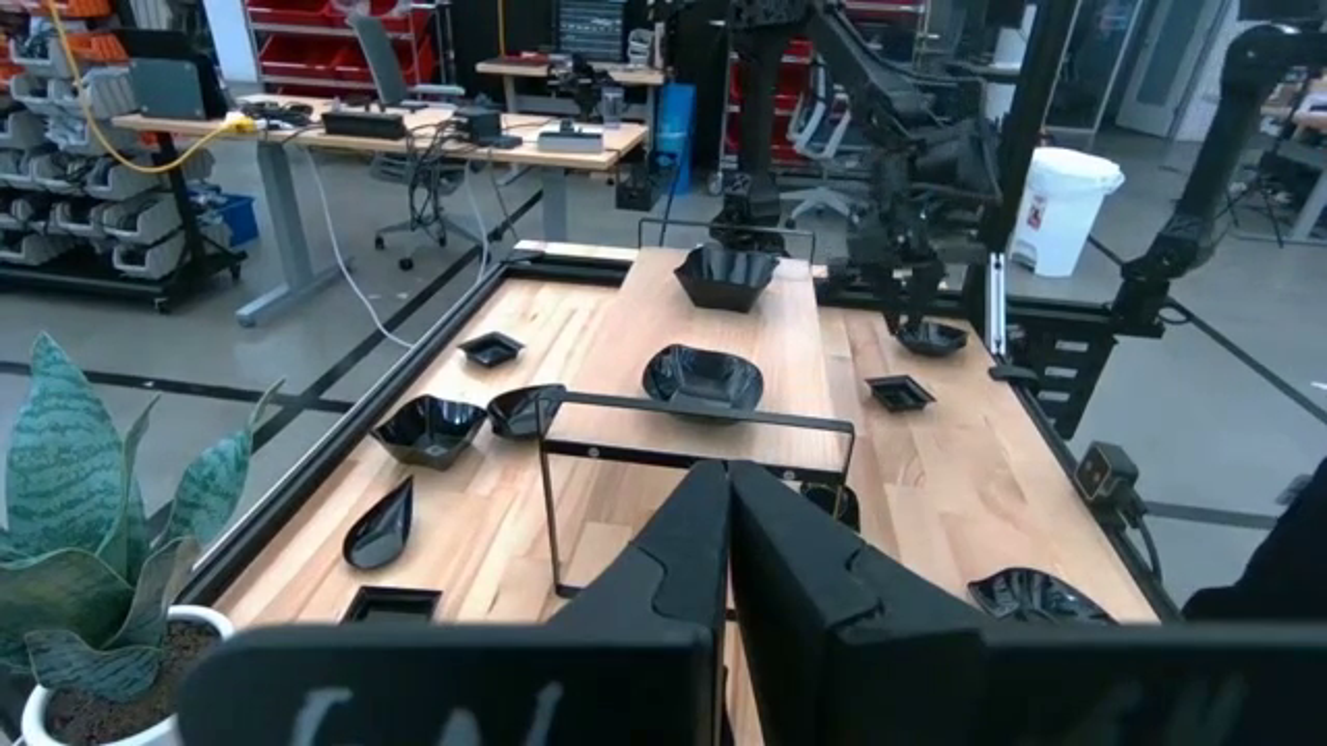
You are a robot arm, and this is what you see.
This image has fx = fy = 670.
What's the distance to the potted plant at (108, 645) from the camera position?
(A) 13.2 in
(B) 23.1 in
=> A
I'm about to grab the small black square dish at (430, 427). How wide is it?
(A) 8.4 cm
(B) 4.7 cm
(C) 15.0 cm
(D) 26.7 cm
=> A
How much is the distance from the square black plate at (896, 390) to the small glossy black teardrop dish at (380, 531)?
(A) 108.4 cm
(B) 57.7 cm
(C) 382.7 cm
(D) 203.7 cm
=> B
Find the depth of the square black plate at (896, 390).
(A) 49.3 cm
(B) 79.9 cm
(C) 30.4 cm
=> B
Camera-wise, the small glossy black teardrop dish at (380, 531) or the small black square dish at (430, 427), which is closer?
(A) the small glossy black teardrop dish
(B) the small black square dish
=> A
